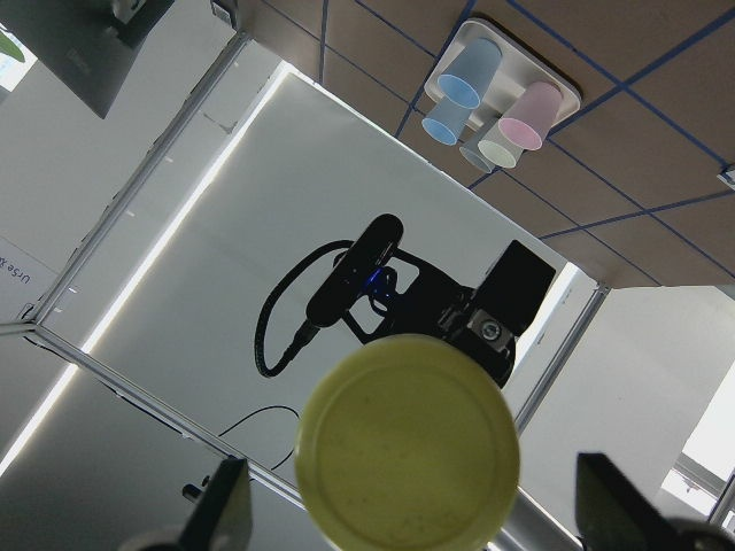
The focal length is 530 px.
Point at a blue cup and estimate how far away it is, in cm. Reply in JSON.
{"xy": [467, 75], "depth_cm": 80.0}
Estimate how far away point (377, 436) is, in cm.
13.6
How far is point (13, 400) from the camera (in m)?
2.363
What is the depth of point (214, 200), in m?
2.481
